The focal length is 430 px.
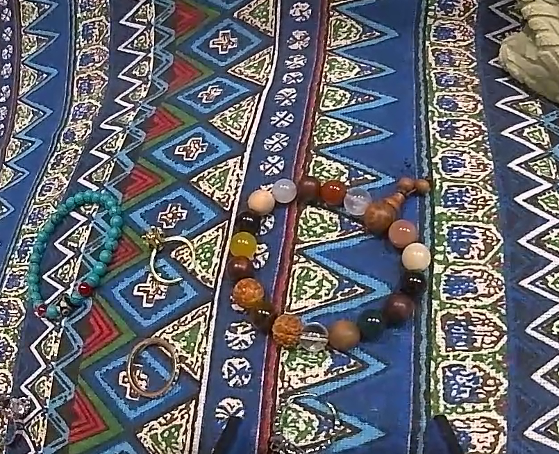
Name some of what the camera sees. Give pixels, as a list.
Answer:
- small silver ring (305,426)

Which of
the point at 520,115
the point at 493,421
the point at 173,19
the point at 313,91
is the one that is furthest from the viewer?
the point at 173,19

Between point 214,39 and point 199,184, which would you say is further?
point 214,39

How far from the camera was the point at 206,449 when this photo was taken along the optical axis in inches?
4.99

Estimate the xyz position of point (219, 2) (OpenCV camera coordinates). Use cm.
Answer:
(-3.6, -12.5, 21.2)

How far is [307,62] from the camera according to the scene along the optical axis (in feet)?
0.682

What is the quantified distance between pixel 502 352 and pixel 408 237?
50 millimetres

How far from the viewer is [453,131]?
0.169m

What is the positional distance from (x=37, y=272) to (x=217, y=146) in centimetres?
10.3

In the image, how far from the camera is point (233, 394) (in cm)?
13.4

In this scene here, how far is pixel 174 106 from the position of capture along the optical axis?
0.695ft

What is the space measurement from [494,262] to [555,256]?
0.025m

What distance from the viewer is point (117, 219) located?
179mm

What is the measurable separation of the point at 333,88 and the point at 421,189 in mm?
70

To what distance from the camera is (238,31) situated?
0.709ft

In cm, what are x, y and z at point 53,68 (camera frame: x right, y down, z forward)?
(-14.6, -10.8, 23.6)

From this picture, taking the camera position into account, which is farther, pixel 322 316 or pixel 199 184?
pixel 199 184

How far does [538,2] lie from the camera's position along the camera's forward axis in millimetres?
150
